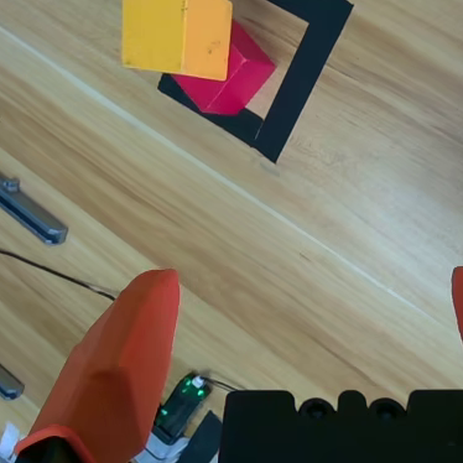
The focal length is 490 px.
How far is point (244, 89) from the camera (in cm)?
28.9
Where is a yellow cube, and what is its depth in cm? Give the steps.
Location: (177, 24)
Opposite edges: (123, 24), (229, 34)
Span in pixels = √((229 - 123)² + (34 - 24)²) = 106 px
True span ≈ 5.3 cm
Distance = focal length × true span / span in pixels = 490 × 5.3 / 106 = 24.5 cm
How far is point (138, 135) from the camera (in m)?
0.349
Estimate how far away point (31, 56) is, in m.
0.370
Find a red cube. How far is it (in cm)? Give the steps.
Location: (220, 98)
Opposite edges: (196, 103), (258, 46)
Span in pixels = √((258 - 196)² + (103 - 46)²) = 84 px
True span ≈ 5.0 cm
Distance = focal length × true span / span in pixels = 490 × 5.0 / 84 = 29.2 cm
